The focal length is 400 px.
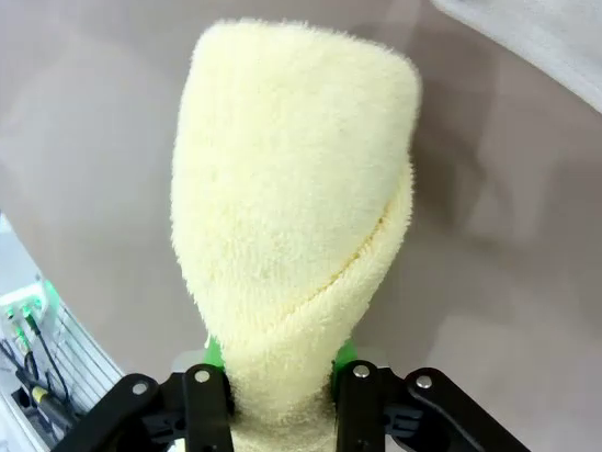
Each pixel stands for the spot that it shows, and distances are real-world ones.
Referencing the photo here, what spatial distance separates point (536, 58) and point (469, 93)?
0.121 feet

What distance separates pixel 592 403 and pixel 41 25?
51.1 centimetres

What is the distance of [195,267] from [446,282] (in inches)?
4.81

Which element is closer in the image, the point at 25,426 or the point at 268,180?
the point at 268,180

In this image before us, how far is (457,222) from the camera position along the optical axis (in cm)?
17.3

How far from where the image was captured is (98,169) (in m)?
0.27

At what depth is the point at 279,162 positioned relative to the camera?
98 millimetres

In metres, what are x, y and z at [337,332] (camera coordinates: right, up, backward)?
(0.010, -0.029, -0.106)

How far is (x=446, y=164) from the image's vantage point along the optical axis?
0.17 m

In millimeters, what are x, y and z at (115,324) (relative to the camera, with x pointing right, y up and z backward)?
(-143, -76, -279)

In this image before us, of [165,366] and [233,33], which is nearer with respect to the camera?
[233,33]

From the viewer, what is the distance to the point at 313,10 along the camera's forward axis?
0.19 meters

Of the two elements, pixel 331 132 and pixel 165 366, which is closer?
pixel 331 132

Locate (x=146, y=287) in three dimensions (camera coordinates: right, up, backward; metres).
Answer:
(-0.107, -0.043, -0.259)

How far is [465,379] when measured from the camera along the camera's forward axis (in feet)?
0.59

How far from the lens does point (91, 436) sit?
3.04 inches

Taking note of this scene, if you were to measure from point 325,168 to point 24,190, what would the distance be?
35.2 cm

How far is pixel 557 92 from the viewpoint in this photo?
145 mm

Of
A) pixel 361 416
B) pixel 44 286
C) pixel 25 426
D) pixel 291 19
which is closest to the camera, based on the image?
pixel 361 416

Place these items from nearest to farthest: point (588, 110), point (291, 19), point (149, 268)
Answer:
point (588, 110) < point (291, 19) < point (149, 268)

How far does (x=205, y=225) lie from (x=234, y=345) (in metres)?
0.03

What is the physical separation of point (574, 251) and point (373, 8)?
0.492 ft

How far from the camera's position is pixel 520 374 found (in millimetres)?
169
